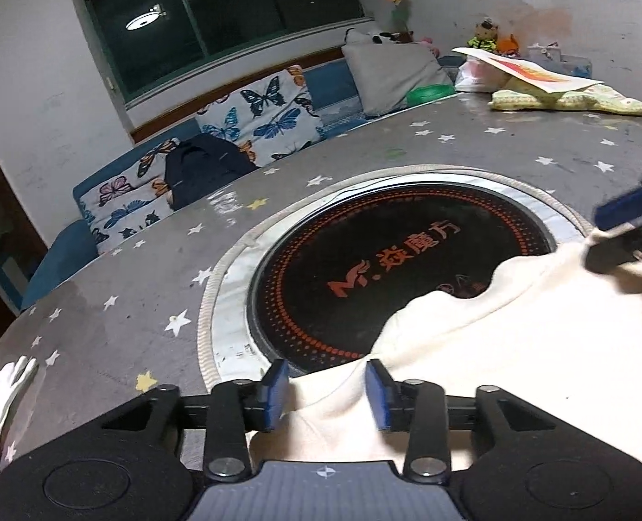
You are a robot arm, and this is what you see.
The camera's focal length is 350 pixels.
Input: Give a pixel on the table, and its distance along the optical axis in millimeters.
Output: (x=117, y=292), 350mm
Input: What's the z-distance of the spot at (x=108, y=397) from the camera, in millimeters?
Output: 216
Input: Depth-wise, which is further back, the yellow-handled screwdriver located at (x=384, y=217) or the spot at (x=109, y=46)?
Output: not visible
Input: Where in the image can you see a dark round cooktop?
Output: (x=395, y=274)
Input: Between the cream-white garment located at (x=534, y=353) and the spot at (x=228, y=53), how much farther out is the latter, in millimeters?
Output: 2036
